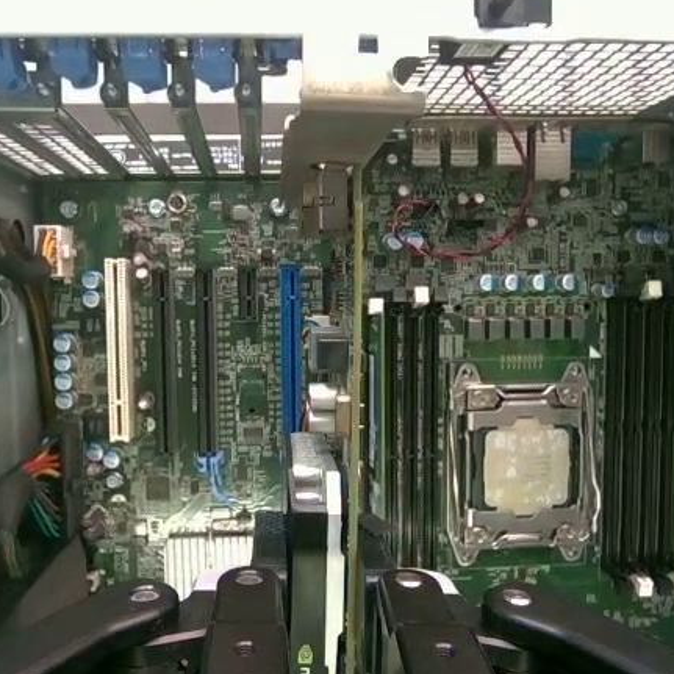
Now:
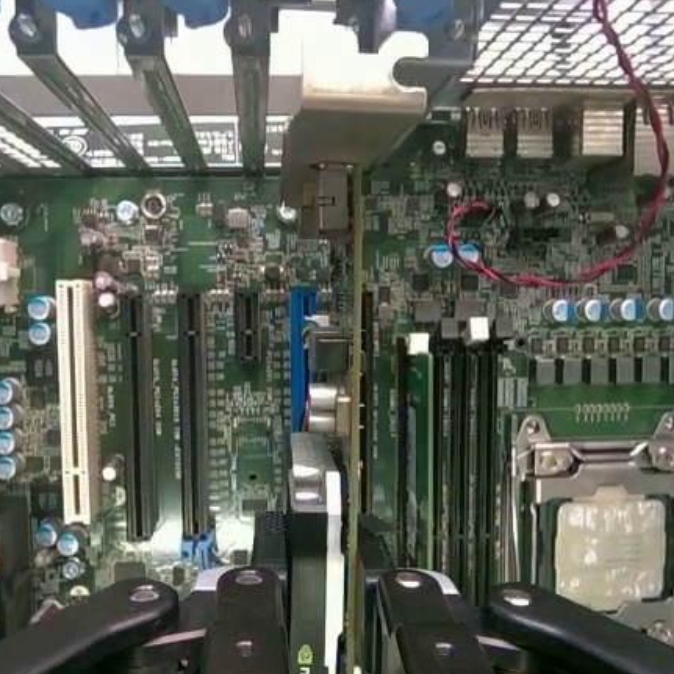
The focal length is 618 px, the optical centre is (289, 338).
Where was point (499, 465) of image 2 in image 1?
[441, 402]
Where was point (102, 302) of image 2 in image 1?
[138, 275]
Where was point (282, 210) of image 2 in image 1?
[274, 206]
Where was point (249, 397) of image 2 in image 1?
[249, 349]
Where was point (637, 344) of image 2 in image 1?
[548, 309]
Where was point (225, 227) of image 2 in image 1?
[231, 219]
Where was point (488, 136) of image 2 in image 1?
[429, 150]
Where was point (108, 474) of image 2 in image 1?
[143, 406]
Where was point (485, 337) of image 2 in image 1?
[426, 301]
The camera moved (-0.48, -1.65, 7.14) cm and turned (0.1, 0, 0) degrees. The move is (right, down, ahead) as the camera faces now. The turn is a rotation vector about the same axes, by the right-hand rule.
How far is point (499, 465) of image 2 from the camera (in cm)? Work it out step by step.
Match in image 1: (441, 402)
Lens distortion: small
With the camera's turn undone = (441, 402) rotated by (-0.1, 0, 0) degrees = (441, 403)
Disparity in y = 403 − 465 = -62 px
Pixels from centre = 403 − 338 = 65 px
Depth = (focal length × move down − pixels from centre × move ahead) / disparity = (618 × (-1.65) − 65 × 7.14) / (-62) = (-1019.7 − 464.1) / (-62) = -1483.8 / (-62) = 23.9 cm
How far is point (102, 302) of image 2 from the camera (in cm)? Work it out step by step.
Match in image 1: (138, 275)
Lens distortion: small
With the camera's turn undone = (138, 275) rotated by (-0.1, 0, 0) degrees = (138, 276)
Disparity in x = 138 − 102 = 36 px
Pixels from centre = 138 − 289 = -151 px
Depth = (focal length × move right − pixels from centre × move ahead) / disparity = (618 × (-0.48) − (-151) × 7.14) / 36 = (-296.64 − (-1078.14)) / 36 = 781.5 / 36 = 21.7 cm
